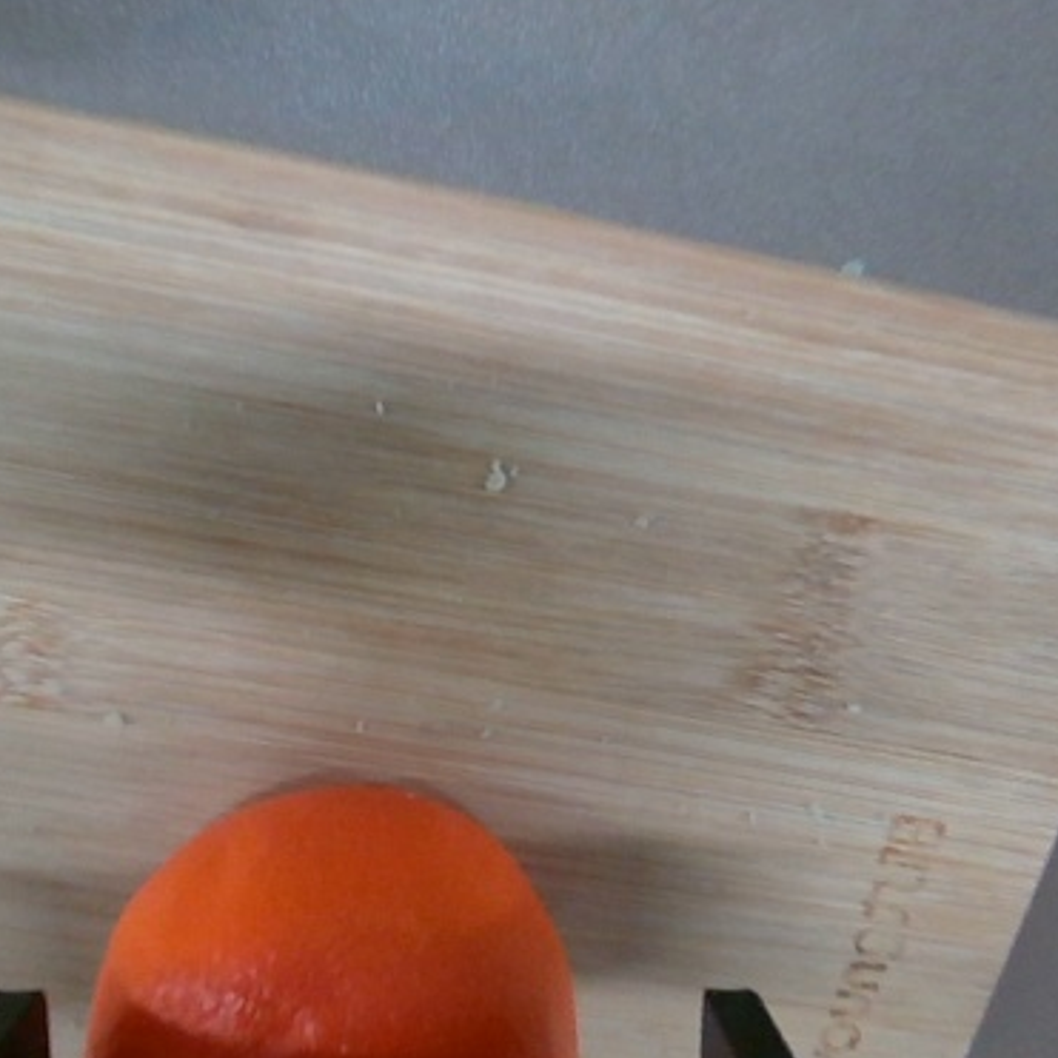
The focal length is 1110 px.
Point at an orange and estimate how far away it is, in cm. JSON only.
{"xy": [335, 1042], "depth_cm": 13.8}
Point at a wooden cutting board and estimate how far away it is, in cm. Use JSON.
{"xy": [144, 477], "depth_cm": 16.8}
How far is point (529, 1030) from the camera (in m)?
0.149
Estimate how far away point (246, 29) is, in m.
0.158
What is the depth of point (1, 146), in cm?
15.2
